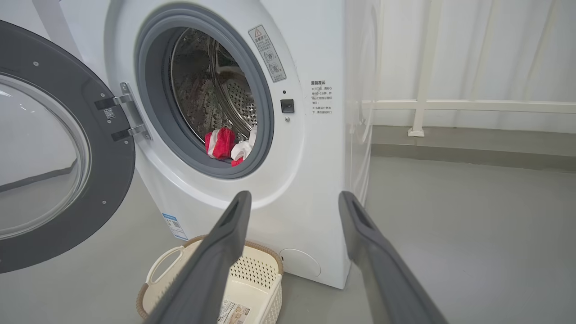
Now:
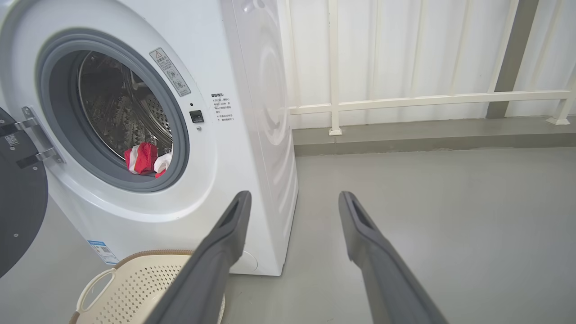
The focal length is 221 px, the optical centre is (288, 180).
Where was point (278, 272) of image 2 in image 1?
[342, 285]
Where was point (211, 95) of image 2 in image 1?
[311, 82]
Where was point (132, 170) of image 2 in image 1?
[210, 154]
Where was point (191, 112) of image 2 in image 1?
[282, 101]
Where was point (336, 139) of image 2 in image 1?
[417, 141]
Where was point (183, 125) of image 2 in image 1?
[271, 114]
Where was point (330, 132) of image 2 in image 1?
[410, 132]
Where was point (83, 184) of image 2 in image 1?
[165, 162]
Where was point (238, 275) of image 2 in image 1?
[298, 277]
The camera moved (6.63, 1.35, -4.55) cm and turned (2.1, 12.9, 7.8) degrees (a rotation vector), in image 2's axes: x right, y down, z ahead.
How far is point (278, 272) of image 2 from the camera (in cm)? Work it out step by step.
Match in image 1: (342, 285)
Lens distortion: small
With the camera's turn undone = (342, 285) rotated by (-2.1, -12.9, -7.8) degrees = (306, 286)
Shift in x = 306 - 278 = 28 px
Pixels from centre = 306 - 288 = 18 px
Depth = (focal length * move right - pixels from centre * move ahead) / shift = (221 * 6.63 - 18 * (-4.55)) / 28 = (1465.23 - (-81.9)) / 28 = 1547.13 / 28 = 55.3 cm
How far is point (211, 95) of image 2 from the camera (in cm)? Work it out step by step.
Match in image 1: (311, 82)
Lens distortion: small
With the camera's turn undone = (311, 82) rotated by (-2.1, -12.9, -7.8) degrees = (248, 92)
Shift in x = 248 - 211 = 37 px
Pixels from centre = 248 - 288 = -40 px
Depth = (focal length * move right - pixels from centre * move ahead) / shift = (221 * 6.63 - (-40) * (-4.55)) / 37 = (1465.23 - 182) / 37 = 1283.23 / 37 = 34.7 cm
